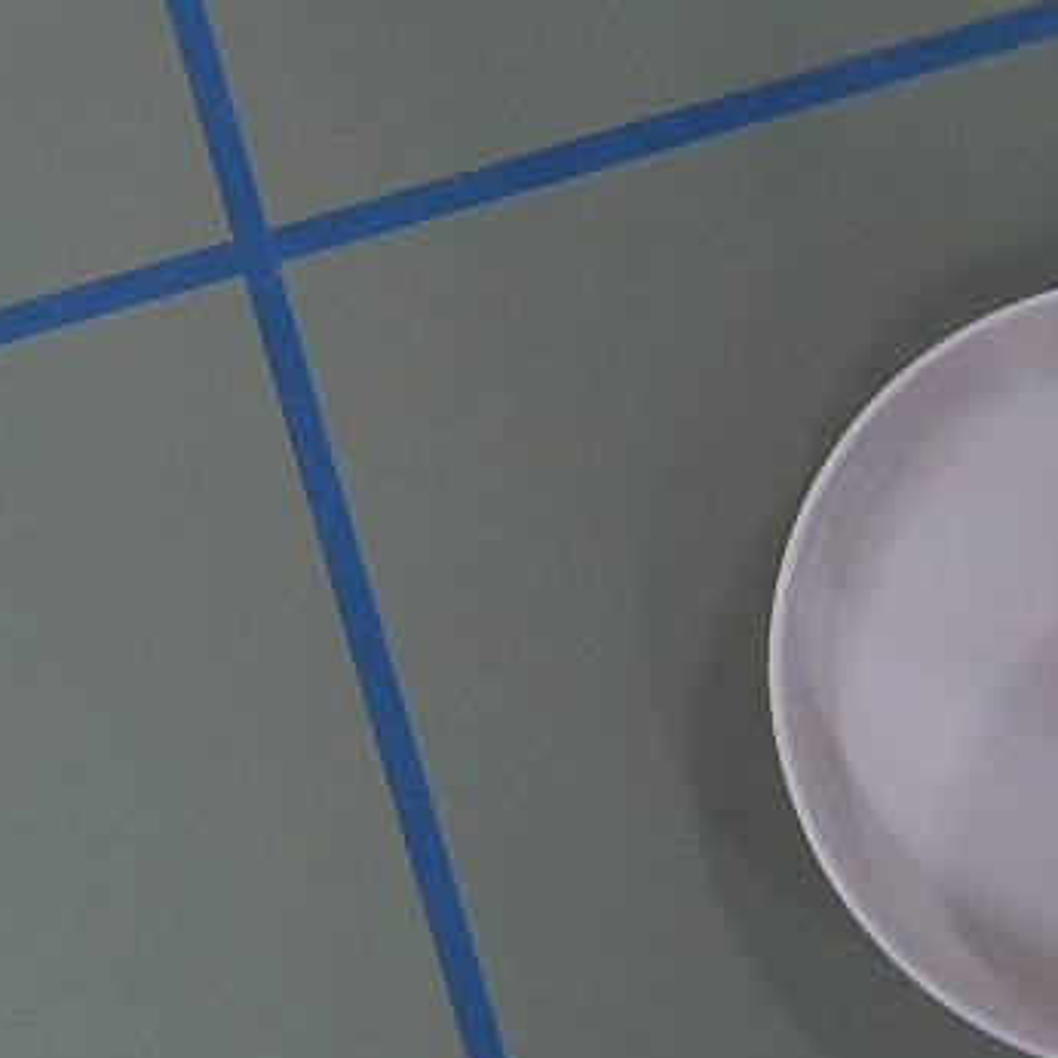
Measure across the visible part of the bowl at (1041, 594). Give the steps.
True span ≈ 18.9 cm
Endpoints: (1041, 295), (1041, 1056)
Span in the image = 1056 - 295 = 761 px
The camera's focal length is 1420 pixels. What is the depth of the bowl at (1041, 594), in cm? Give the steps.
Distance from the camera = focal length · true span / span in the image = 1420 · 18.9 / 761 = 35.3 cm
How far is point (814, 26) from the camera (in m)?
0.40
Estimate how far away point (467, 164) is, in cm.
39.8
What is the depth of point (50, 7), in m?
0.41
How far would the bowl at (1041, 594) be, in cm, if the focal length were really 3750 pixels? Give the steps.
Distance from the camera = focal length · true span / span in the image = 3750 · 18.9 / 761 = 93.1 cm
